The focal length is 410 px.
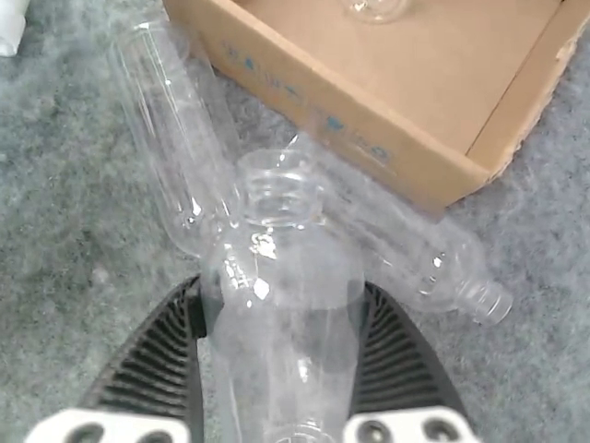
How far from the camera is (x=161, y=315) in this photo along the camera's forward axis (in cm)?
10.8

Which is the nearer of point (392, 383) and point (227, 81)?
point (392, 383)

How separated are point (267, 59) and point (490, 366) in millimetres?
166

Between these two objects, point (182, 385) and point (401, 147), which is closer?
point (182, 385)

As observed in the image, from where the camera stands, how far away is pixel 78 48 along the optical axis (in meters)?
0.21

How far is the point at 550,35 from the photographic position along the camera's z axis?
20.9 cm

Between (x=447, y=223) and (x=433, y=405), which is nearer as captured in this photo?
(x=433, y=405)

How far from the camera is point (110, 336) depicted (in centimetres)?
18.1

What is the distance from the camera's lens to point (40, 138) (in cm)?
20.0

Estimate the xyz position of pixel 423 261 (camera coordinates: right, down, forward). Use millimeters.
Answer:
(56, 19, 197)

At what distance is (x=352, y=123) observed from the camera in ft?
0.55

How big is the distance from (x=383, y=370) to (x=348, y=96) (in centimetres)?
10.0

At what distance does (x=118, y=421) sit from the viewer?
7.5 cm

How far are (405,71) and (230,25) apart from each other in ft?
0.33

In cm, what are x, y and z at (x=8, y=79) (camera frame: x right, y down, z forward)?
(-14.7, -7.1, 20.6)

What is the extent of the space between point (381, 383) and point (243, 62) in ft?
0.49

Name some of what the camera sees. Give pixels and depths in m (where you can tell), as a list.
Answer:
- clear topless bottle (277,323)
- cardboard box (415,111): 0.216 m

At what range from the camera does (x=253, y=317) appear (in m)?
0.12
